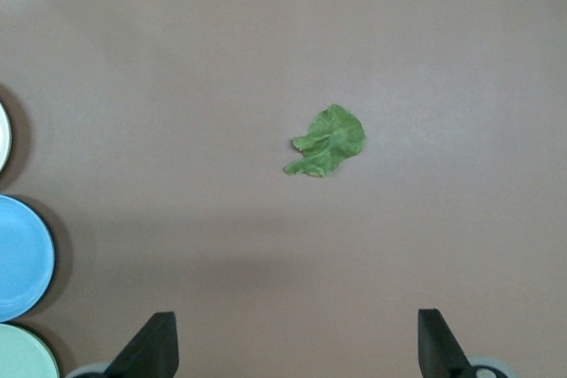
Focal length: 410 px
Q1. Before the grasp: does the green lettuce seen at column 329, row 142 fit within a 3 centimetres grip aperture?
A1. no

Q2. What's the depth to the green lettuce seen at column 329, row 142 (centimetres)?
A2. 64.0 centimetres

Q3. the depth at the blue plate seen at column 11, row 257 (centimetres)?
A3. 64.0 centimetres

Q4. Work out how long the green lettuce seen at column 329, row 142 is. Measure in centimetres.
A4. 12.8 centimetres

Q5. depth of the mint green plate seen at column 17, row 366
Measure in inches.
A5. 25.2 inches

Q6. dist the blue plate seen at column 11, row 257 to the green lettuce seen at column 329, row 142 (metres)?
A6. 0.532 metres

